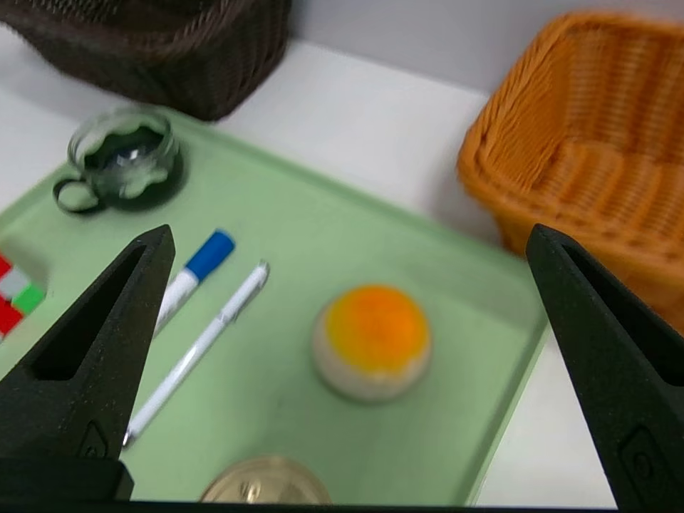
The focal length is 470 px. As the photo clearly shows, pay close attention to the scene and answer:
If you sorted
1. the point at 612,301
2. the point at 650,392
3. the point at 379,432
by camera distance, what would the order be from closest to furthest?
the point at 650,392 < the point at 612,301 < the point at 379,432

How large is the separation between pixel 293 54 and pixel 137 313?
0.450 meters

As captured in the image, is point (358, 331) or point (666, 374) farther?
point (358, 331)

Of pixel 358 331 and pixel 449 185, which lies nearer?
pixel 358 331

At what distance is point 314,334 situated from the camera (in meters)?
0.264

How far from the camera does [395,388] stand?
0.815 ft

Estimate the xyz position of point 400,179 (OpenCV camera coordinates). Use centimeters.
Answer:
(4.5, -6.1, 37.0)

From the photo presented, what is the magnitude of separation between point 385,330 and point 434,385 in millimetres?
47

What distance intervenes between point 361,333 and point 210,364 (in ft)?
0.315

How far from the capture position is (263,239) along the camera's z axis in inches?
13.14

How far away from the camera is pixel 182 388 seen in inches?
10.44

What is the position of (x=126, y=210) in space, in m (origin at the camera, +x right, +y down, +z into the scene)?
(-0.166, -0.035, 0.346)

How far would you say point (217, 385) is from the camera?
26.6 centimetres

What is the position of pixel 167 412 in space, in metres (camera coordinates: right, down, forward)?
(-0.100, 0.089, 0.256)

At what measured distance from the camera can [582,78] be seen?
0.341m

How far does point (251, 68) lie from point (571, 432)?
0.362 metres

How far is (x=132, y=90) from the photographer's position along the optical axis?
0.415m

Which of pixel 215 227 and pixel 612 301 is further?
pixel 215 227

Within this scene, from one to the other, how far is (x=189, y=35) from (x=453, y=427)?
30.9 centimetres

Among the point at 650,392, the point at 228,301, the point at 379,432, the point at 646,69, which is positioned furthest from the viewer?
the point at 646,69

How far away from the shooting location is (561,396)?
0.264 meters

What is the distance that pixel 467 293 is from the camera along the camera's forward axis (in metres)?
0.302

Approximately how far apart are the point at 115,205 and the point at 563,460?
0.334 m
